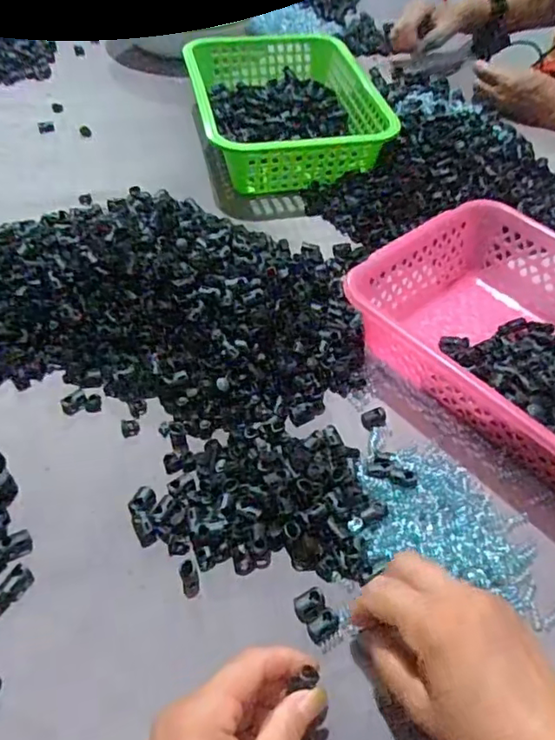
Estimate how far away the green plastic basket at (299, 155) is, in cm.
75.6
